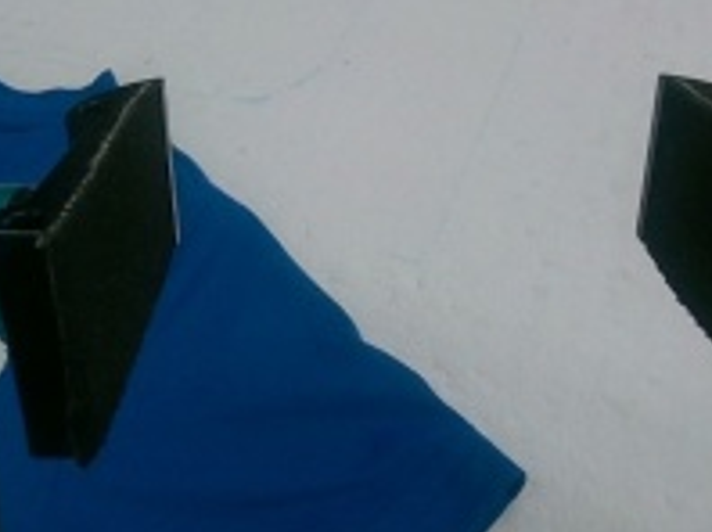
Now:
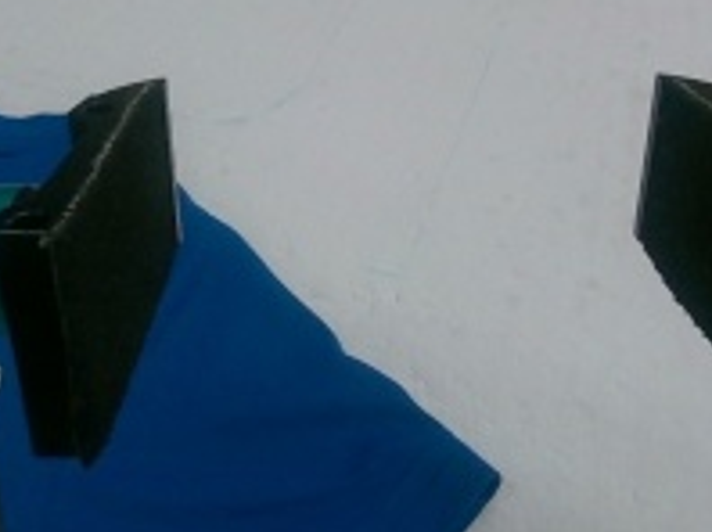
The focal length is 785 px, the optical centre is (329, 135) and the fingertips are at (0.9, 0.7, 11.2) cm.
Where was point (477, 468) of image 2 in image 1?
[500, 465]
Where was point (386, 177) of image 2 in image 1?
[409, 160]
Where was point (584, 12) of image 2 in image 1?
out of view
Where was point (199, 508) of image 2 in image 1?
[208, 501]
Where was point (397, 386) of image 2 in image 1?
[417, 376]
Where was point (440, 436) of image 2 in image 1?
[461, 430]
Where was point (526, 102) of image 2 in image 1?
[556, 85]
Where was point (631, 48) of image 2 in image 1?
[667, 32]
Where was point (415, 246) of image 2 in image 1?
[438, 232]
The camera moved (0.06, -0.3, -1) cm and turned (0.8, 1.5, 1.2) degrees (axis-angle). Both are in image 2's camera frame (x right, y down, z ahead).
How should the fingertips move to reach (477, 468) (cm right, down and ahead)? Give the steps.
Match in image 1: (500, 465)
Lens distortion: small
With the camera's turn undone = (500, 465) rotated by (-0.8, -1.5, -1.2) degrees = (487, 473)
Shift in x = 487 − 477 = 10 px
Pixels from centre = 487 − 329 = 158 px
Depth = (focal length × move right − pixels from centre × move ahead) ÷ shift = (785 × 0.06 − 158 × (-1)) ÷ 10 = (47.1 − (-158)) ÷ 10 = 205.1 ÷ 10 = 20.5 cm
Right of the camera = (x − centre x) × depth ÷ focal length = (477 − 329) × 20.5 ÷ 785 = 3.9 cm
Down from the camera = (y − centre y) × depth ÷ focal length = (468 − 135) × 20.5 ÷ 785 = 8.7 cm
From the fingertips = (right, down, depth) − fingertips = (3.9, 8.7, 20.5) − (0.9, 0.7, 11.2) = (3.0, 8.0, 9.3) cm
Is that point where the fingertips would close? no
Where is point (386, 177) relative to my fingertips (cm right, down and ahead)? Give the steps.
Match in image 1: (409, 160)
Lens distortion: small
With the camera's turn undone = (409, 160) rotated by (-0.8, -1.5, -1.2) degrees = (389, 169)
Shift in y = 169 − 177 = -8 px, too small to triangulate
Estimated depth ≈ 28.8 cm
Right of the camera = (x − centre x) × depth ÷ focal length = (386 − 329) × 28.8 ÷ 785 = 2.1 cm
Down from the camera = (y − centre y) × depth ÷ focal length = (177 − 135) × 28.8 ÷ 785 = 1.5 cm
From the fingertips = (right, down, depth) − fingertips = (2.1, 1.5, 28.8) − (0.9, 0.7, 11.2) = (1.2, 0.8, 17.6) cm
Is that point where the fingertips would close? no
